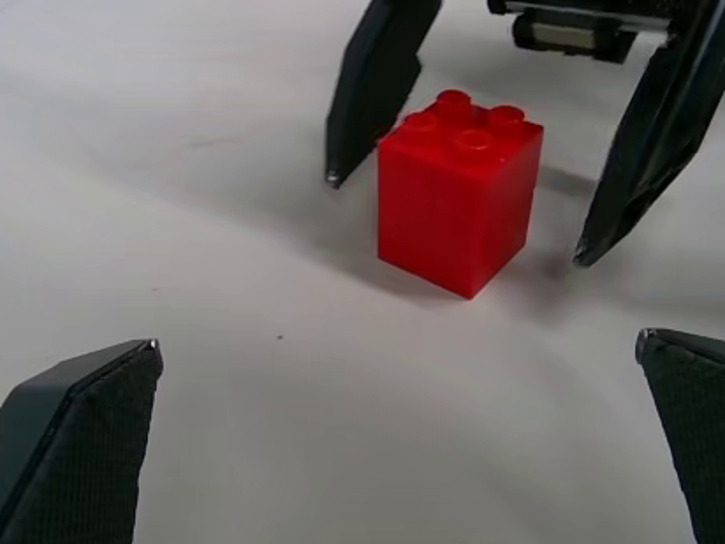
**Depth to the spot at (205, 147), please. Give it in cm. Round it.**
24 centimeters

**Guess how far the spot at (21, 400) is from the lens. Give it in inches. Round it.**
3 inches

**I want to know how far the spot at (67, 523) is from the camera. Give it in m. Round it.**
0.07 meters

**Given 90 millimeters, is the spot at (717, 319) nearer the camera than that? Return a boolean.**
false

